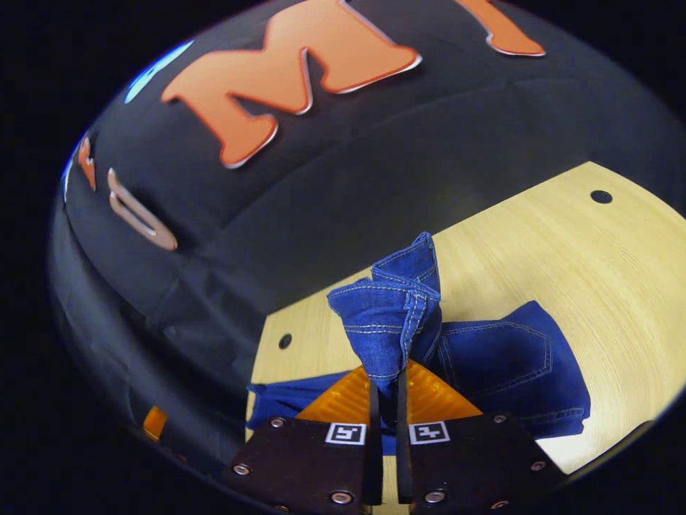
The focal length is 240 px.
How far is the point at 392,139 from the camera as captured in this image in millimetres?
319

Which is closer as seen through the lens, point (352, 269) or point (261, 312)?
point (352, 269)

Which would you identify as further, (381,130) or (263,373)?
(263,373)

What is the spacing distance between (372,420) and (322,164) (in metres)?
0.379

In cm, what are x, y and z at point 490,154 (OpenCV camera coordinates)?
(26.8, -22.8, 32.7)

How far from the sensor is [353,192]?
1.300 feet

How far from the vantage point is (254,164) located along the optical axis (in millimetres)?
343

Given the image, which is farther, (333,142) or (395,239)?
(395,239)

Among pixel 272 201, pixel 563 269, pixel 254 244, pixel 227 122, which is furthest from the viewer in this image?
pixel 254 244

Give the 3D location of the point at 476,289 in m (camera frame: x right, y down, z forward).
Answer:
(0.218, 0.059, 0.326)

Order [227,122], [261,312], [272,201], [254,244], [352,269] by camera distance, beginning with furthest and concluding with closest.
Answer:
1. [261,312]
2. [352,269]
3. [254,244]
4. [272,201]
5. [227,122]

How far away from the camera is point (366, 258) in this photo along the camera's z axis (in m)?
0.535

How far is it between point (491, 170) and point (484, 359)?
39.3 centimetres

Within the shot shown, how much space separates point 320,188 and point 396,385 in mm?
365

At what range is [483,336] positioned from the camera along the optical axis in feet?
0.725

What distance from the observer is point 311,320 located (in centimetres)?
57.4

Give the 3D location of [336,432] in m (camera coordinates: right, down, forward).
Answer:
(-0.006, 0.070, 0.059)

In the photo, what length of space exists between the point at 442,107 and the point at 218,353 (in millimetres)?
993

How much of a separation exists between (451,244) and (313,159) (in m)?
0.339

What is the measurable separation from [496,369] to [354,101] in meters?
0.443

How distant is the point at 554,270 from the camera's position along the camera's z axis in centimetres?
24.5

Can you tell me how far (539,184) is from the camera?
376 mm

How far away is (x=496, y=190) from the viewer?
0.395 meters
